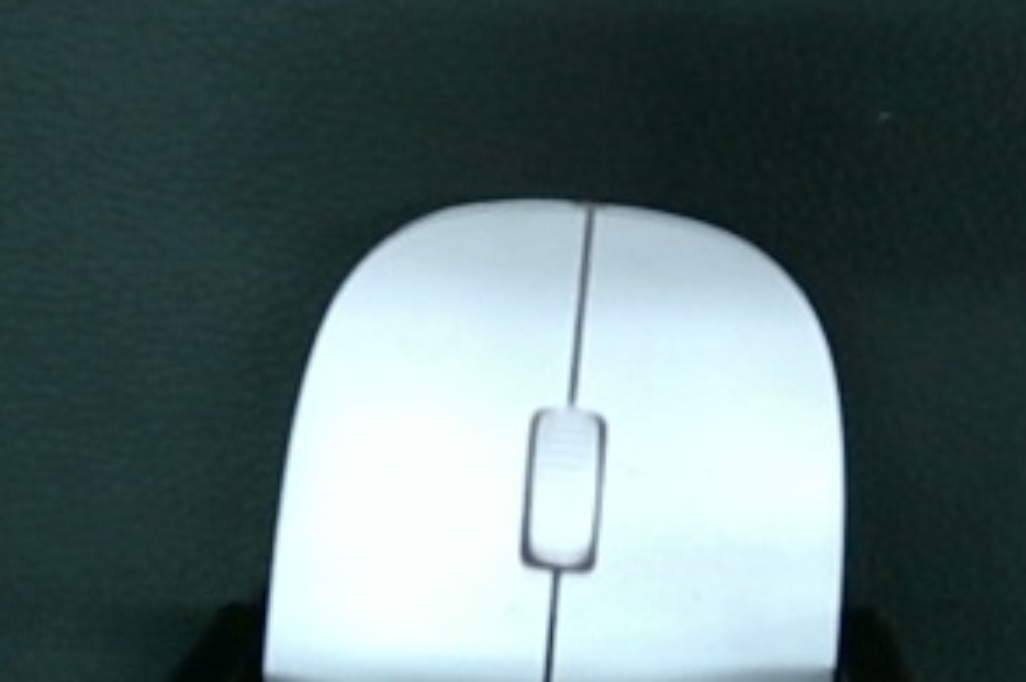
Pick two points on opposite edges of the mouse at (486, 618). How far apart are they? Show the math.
Physical span ≈ 5.4 cm
Edge pixels: (269, 609), (839, 634)
Apparent span = √((839 - 269)² + (634 - 609)²) = 571 px
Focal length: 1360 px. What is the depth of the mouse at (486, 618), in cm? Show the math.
Depth = focal length × physical span / apparent span = 1360 × 5.4 / 571 = 12.9 cm
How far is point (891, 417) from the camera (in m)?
0.15
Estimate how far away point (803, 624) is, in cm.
13.0
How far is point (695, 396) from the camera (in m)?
0.13
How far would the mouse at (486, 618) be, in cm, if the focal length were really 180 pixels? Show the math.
Depth = focal length × physical span / apparent span = 180 × 5.4 / 571 = 1.7 cm
